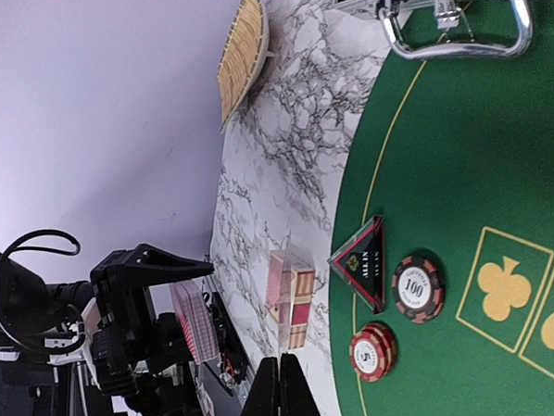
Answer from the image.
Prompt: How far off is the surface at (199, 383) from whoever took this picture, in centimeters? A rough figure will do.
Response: 85 centimeters

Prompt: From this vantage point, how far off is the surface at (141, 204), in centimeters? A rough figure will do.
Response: 63 centimeters

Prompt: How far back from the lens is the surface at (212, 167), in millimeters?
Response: 656 millimeters

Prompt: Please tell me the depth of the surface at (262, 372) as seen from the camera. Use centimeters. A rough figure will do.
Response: 8 centimeters

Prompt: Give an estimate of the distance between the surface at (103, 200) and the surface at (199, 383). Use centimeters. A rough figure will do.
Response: 61 centimeters

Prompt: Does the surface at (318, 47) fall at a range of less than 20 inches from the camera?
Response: Yep

